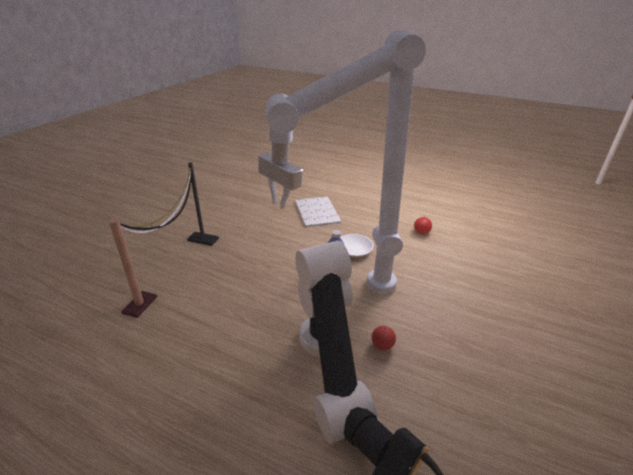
The bowl located at column 357, row 244 and the point at column 614, row 239 are 1.08 meters apart.
The book located at column 317, row 212 and the point at column 321, row 102 are 0.83 meters apart.
The point at column 385, row 278 and the point at column 333, row 408 are 0.55 meters apart.
The point at column 445, row 359 and the point at column 393, row 209 are 0.46 meters apart.
From the viewpoint of this photo, the book located at column 317, row 212 is 1.81 meters away.
